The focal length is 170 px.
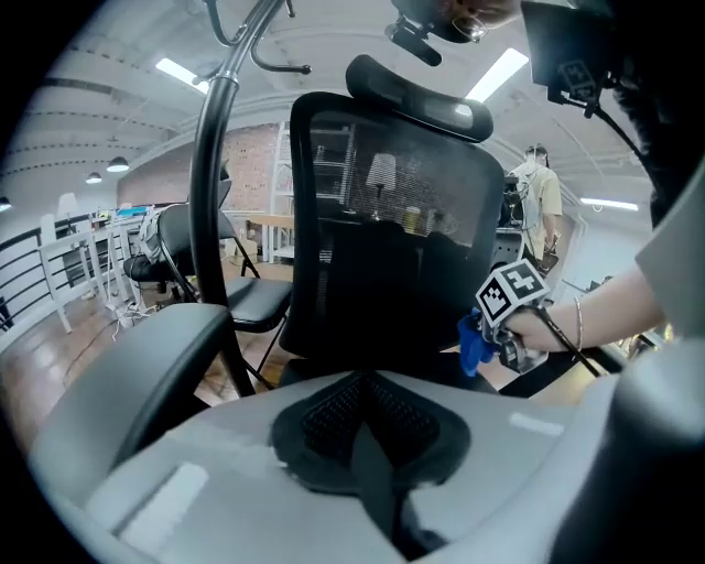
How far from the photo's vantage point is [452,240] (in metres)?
0.321

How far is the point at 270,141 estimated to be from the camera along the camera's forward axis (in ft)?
7.026

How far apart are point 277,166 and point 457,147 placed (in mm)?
2390

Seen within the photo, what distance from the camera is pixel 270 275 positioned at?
1.994m

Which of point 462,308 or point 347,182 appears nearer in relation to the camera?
point 347,182

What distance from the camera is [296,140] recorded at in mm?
226

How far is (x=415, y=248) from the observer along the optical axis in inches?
12.21

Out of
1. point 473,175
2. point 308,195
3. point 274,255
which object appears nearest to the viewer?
point 308,195

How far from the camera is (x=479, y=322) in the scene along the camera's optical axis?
28.2 centimetres

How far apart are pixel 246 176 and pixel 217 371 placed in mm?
3269

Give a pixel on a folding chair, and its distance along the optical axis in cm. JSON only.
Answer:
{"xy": [260, 301], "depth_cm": 60.7}

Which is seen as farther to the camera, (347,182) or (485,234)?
(485,234)

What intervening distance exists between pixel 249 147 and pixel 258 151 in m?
0.234

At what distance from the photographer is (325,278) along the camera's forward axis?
11.83 inches

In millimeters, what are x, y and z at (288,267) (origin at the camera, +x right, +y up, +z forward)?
(-1032, 287, 2336)

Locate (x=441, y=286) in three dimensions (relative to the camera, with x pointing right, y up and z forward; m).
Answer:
(0.180, -0.001, 0.340)

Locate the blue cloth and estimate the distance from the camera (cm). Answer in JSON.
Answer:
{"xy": [475, 342], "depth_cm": 29.2}

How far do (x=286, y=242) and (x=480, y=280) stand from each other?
9.858ft

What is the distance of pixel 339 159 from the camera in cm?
25.6
